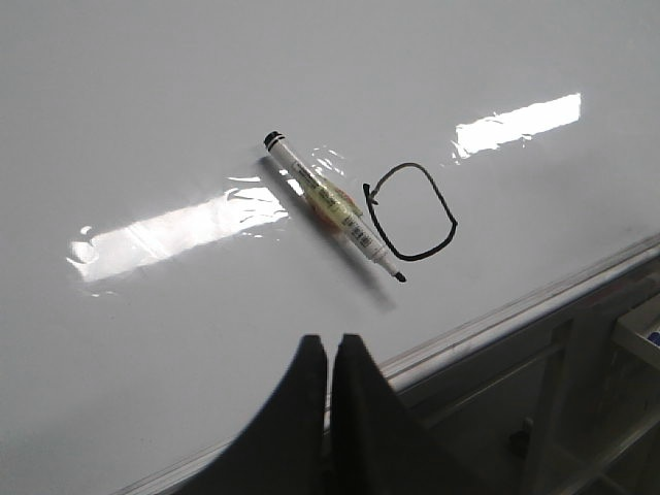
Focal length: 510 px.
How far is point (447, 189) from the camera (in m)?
0.420
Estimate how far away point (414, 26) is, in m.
0.484
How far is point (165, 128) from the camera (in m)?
0.335
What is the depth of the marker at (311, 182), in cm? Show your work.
Physical span ≈ 12.2 cm
Edges: (266, 138), (395, 265)
Apparent span = √((395 − 266)² + (265 − 138)²) = 181 px
Distance from the camera = focal length × physical span ÷ apparent span = 510 × 12.2 ÷ 181 = 34.4 cm
